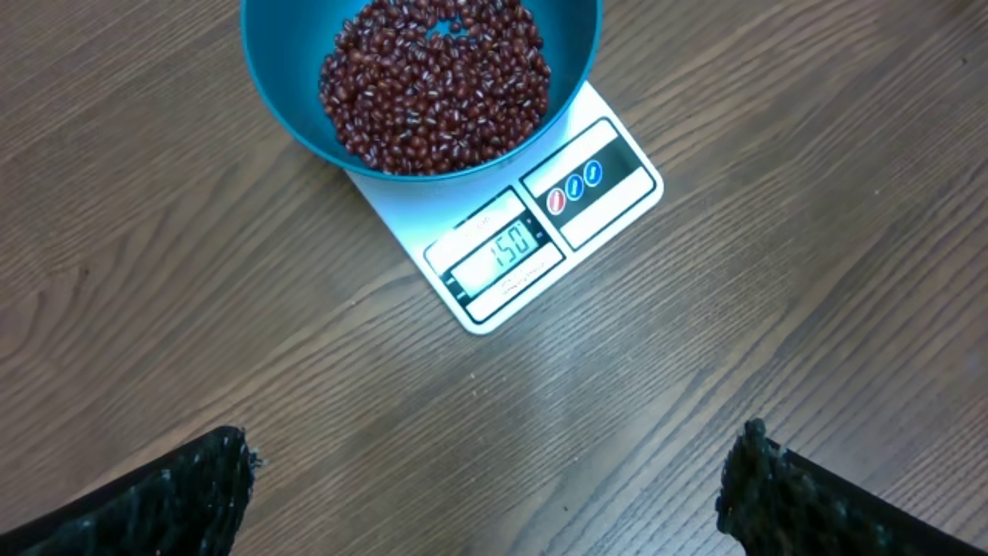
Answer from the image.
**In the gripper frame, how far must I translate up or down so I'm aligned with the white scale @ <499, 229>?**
3.3 cm down

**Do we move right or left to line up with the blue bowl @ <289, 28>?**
left

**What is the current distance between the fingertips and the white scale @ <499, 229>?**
21.6 cm

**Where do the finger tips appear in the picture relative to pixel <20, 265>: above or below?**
below

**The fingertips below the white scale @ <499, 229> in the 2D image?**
yes

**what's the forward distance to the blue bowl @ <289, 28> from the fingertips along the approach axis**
21.7 cm

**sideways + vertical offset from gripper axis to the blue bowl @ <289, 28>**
10.6 cm left / 7.6 cm up

